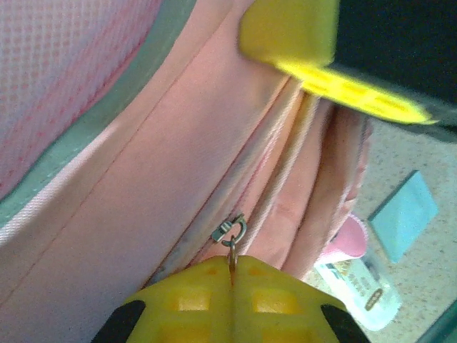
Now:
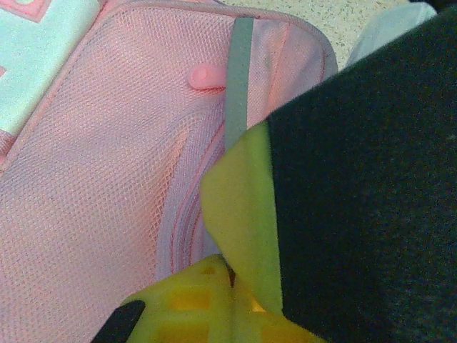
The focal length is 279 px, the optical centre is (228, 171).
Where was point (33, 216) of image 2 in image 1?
out of view
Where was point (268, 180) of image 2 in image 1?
moved
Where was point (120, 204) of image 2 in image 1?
out of view
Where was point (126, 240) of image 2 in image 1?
out of view
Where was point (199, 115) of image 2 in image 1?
out of view
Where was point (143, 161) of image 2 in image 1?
out of view
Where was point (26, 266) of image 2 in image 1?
out of view
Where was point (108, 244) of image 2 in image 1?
out of view
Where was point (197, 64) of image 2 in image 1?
out of view
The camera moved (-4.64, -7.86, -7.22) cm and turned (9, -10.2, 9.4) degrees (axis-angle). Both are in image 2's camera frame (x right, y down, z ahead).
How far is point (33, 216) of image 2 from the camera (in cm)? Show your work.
Match in image 1: out of view, so can't triangulate
Depth by eye: about 13.4 cm
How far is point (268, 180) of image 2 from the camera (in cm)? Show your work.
Match in image 1: it moved, so can't triangulate
Depth by eye: about 4.5 cm
